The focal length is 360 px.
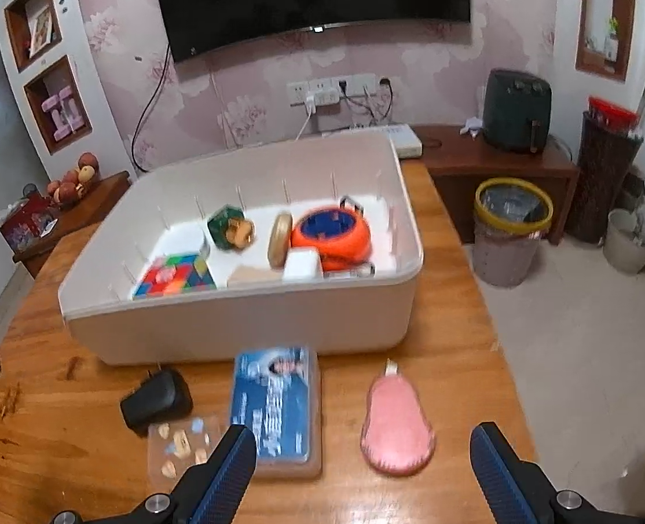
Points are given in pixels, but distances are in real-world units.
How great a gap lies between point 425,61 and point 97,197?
131.6cm

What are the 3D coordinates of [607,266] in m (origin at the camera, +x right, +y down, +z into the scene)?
(1.135, -0.044, 1.117)

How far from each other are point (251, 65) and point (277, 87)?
13.9 cm

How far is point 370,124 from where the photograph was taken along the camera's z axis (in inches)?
53.56

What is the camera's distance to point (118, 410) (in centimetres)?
26.0

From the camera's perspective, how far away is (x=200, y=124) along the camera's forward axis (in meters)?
1.34

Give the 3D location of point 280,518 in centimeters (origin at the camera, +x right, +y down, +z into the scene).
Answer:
(-3.1, 15.6, 18.0)

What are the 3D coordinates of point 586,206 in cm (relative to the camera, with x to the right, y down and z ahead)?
(99.7, -27.0, 111.0)

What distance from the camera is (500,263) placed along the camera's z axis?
104.5 centimetres

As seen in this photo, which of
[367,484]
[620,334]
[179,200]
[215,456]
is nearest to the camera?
[215,456]

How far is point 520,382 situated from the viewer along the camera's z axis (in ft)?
2.79

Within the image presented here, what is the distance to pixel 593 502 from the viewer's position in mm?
547

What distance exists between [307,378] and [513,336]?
38.00 inches

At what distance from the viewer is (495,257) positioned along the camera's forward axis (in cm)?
104.0

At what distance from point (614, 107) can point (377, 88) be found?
0.87 metres

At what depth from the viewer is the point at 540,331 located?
960 mm

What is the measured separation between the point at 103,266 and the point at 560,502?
0.40 meters

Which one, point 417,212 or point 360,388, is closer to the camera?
point 360,388

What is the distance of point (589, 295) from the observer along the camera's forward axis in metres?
1.03

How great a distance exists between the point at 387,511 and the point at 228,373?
0.527 ft

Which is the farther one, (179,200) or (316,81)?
(316,81)

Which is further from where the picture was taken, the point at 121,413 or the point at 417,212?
the point at 417,212

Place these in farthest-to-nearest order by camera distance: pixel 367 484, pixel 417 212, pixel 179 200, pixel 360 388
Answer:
pixel 179 200
pixel 417 212
pixel 360 388
pixel 367 484
